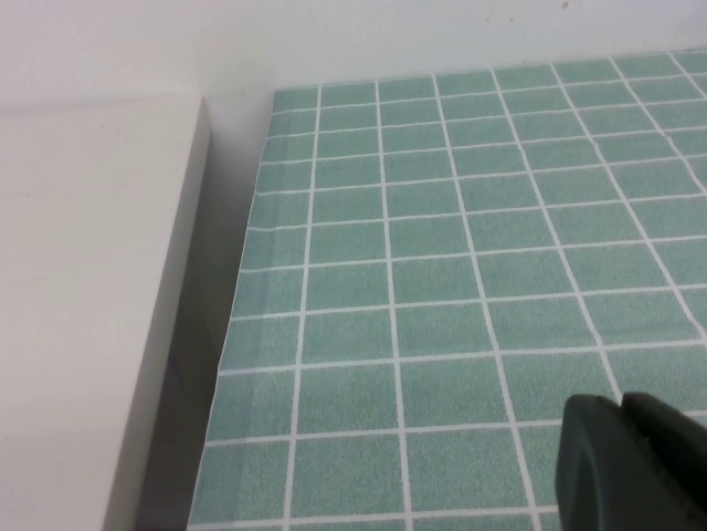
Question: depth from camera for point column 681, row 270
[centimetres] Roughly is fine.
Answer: 35 centimetres

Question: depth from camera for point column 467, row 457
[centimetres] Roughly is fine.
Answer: 27 centimetres

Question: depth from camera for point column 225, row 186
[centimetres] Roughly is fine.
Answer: 59 centimetres

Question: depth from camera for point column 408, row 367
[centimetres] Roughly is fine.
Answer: 31 centimetres

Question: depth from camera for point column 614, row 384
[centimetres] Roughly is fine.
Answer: 29 centimetres

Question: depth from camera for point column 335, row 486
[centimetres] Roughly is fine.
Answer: 27 centimetres

